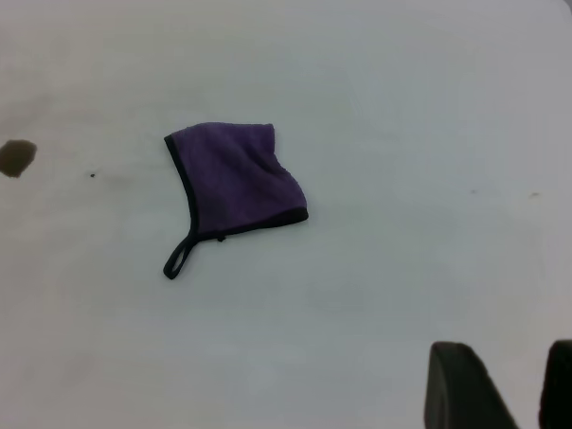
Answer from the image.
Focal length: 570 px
From where this photo was taken, how far away is the rag @ column 236, row 172?
Answer:
Estimated at 56.3 centimetres.
How far are the rag @ column 236, row 172 and the point at column 402, row 91 from each other?
Answer:
Looks like 21.1 centimetres.
The point at column 226, row 222 is how far from the camera?
Answer:
Roughly 53.5 centimetres from the viewpoint.
Estimate the distance between the camera and the point at column 92, row 284.
Answer:
The point at column 92, row 284 sits about 50.5 centimetres away.
Could you estimate how far the point at column 201, row 91 is from the camera?
Answer:
Roughly 62.6 centimetres from the viewpoint.
